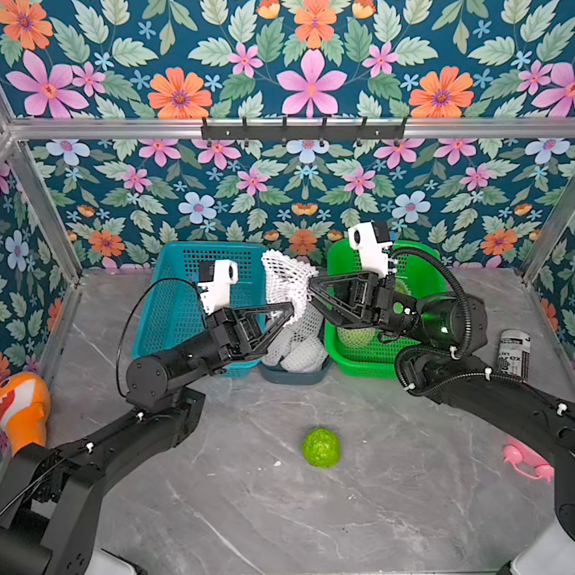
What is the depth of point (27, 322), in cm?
107.4
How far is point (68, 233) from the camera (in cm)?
117.1
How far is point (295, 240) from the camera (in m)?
1.19
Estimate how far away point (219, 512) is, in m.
0.86
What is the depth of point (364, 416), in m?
0.98
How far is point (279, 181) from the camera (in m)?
1.07
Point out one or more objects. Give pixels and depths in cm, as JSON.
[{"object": "green custard apple at edge", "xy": [322, 448], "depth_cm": 86.6}, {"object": "black hook rail", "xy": [245, 131], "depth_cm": 94.0}, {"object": "striped drink can", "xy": [516, 344], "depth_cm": 104.4}, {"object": "orange clownfish toy", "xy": [23, 398], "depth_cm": 90.7}, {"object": "grey bin of nets", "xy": [269, 374], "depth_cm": 101.1}]
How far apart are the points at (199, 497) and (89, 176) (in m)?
0.71
